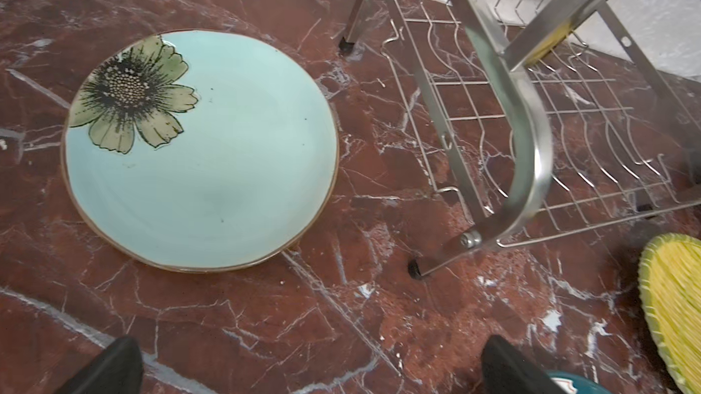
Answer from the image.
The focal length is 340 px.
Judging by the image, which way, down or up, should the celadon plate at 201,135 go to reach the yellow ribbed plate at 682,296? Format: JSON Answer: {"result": "down"}
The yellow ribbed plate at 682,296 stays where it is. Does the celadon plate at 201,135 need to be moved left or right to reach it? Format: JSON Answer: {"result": "right"}
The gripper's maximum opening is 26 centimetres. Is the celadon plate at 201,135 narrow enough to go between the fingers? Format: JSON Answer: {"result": true}
